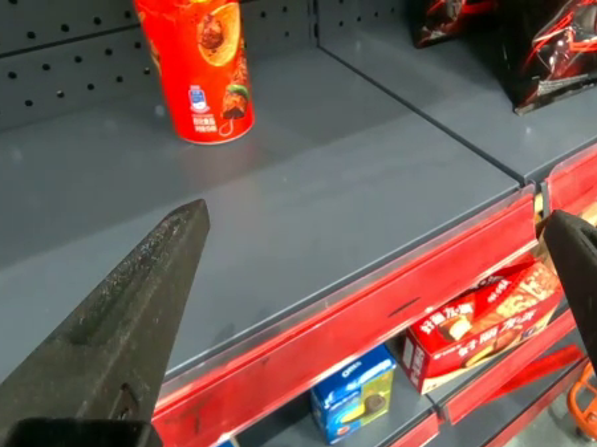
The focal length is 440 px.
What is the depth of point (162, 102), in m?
0.38
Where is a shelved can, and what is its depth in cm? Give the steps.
Position in the image: (197, 66)
Endpoints: (159, 74), (246, 63)
Size in pixels = √((246 - 159)² + (74 - 63)²) = 88 px
Real size ≈ 6.0 cm
Distance = focal length × real size / size in pixels = 440 × 6.0 / 88 = 30.0 cm
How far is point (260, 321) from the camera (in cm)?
23.1
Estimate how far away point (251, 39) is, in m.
0.42
